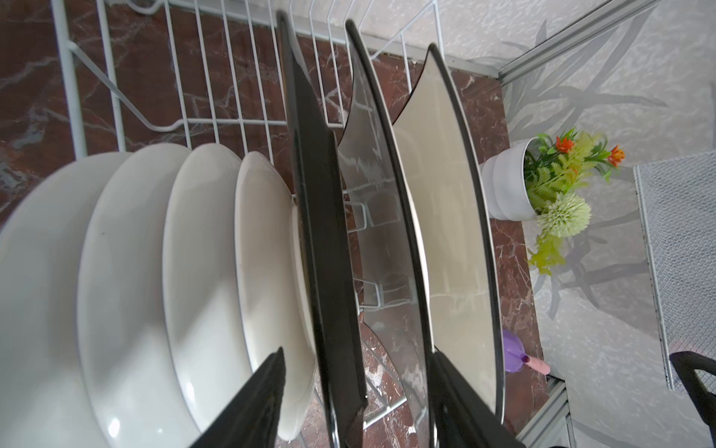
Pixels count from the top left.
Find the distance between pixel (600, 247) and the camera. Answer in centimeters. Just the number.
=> 53.6
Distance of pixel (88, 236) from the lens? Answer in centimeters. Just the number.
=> 9.7
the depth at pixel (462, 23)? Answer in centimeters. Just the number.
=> 44.8
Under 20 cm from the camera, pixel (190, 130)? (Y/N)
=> N
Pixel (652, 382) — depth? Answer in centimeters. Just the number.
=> 49.7
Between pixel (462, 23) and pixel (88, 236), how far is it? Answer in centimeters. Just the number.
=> 56.9
